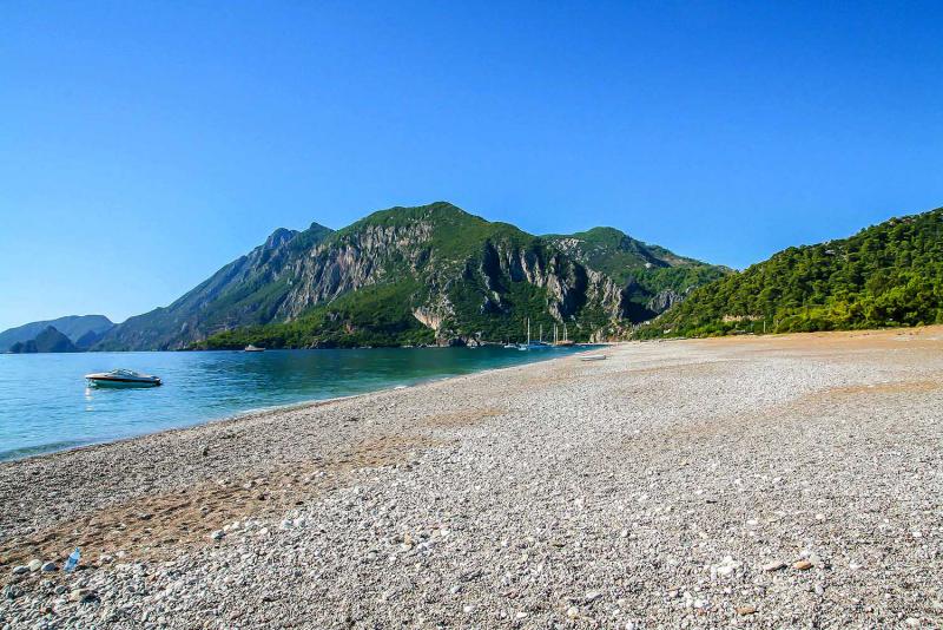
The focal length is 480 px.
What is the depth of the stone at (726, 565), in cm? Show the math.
Opposite edges: (712, 576), (736, 560)
Actual size ≈ 33.0 cm
Apparent size = sqrt((736 - 712)^2 + (576 - 560)^2) = 29 px
Depth = focal length * actual size / apparent size = 480 * 33.0 / 29 = 546.2 cm
